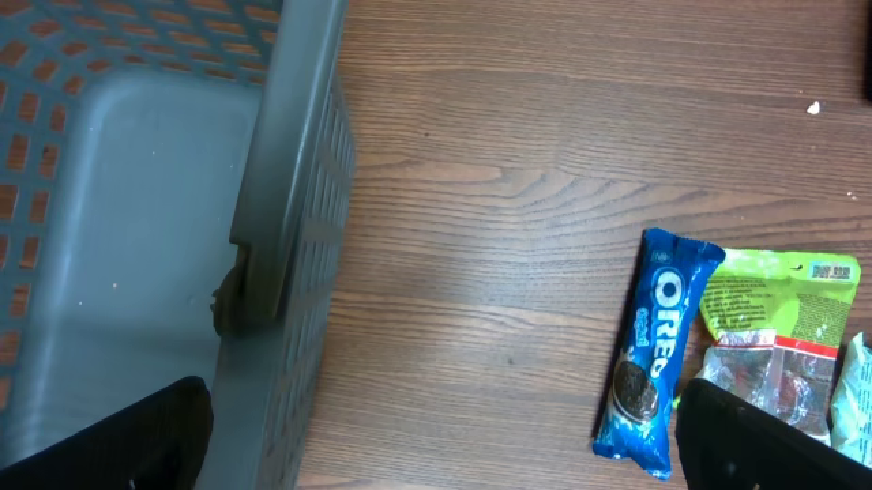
side offset from the fingertips to the Oreo pack seen at (683, 260) - 0.200 meters to the right.
gripper approach distance the Oreo pack seen at (683, 260) - 0.246 meters.
L/R offset from the gripper to the basket seen at (177, 142) - 0.218 meters to the left.
approach-axis distance from the jaw tips to the basket seen at (177, 142) - 0.299 meters.
the green packet seen at (780, 294) distance along gripper axis - 0.234 meters.
the green packet seen at (780, 294) horizontal side vs hand - Right.
